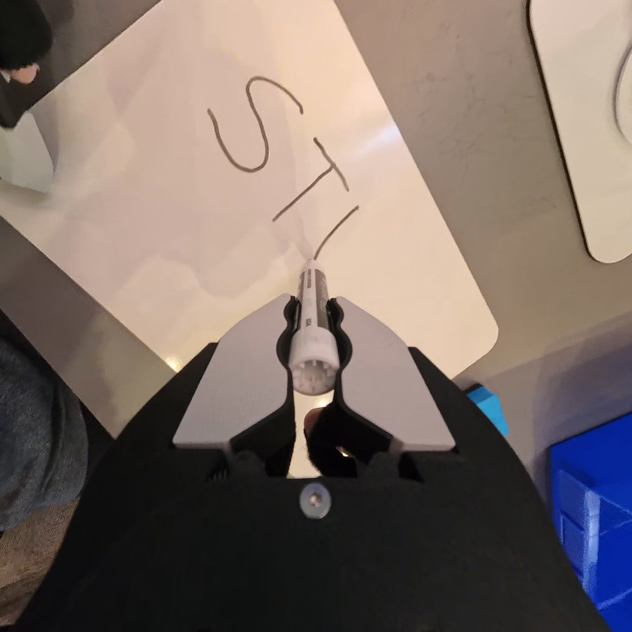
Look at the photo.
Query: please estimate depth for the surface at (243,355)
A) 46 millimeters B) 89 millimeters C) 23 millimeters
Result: B
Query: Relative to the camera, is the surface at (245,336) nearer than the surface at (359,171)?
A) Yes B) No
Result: A
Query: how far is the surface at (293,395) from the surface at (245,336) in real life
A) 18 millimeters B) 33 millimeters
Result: B
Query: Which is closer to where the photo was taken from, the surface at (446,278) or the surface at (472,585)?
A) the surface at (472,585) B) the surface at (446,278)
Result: A
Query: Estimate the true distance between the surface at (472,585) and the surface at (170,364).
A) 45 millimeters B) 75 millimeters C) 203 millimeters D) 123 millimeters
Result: C
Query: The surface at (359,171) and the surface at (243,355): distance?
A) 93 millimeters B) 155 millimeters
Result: B
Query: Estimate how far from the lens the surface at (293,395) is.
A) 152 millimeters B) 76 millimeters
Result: B
